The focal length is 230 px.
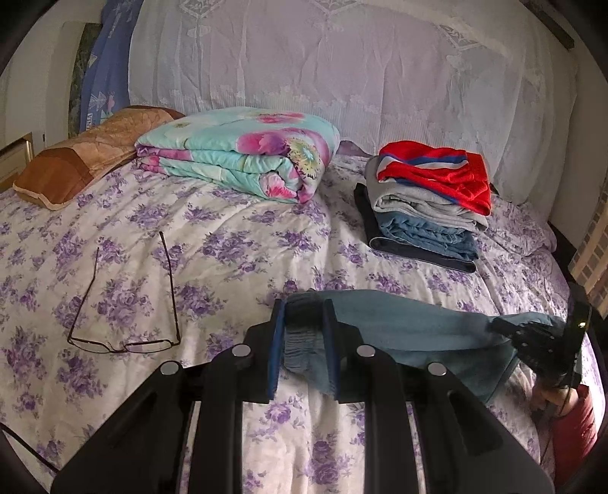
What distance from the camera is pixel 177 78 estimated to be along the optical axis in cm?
60.0

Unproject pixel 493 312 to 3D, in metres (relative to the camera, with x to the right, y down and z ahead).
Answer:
(0.349, 0.114, 0.307)

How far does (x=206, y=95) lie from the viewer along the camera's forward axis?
667 millimetres

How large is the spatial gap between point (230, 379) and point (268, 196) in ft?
1.24

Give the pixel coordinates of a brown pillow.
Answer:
[87, 151]

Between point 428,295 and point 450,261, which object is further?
point 450,261

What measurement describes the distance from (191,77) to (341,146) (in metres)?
0.62

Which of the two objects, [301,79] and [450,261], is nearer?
[450,261]

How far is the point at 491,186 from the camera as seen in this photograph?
0.63 m

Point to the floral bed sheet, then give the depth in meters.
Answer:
(227,247), 0.298 meters

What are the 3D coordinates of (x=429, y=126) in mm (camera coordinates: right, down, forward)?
(422, -406, 607)

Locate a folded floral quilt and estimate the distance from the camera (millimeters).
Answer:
(243,151), 400 millimeters

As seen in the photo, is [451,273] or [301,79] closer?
[451,273]

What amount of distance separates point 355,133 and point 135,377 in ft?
2.71

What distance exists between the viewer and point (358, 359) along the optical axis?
71mm

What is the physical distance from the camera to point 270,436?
0.441ft

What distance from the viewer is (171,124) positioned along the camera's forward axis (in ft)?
1.48

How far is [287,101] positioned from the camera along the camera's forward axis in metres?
0.67

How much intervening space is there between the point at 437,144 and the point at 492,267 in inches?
17.15

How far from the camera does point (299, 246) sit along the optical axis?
1.039 ft
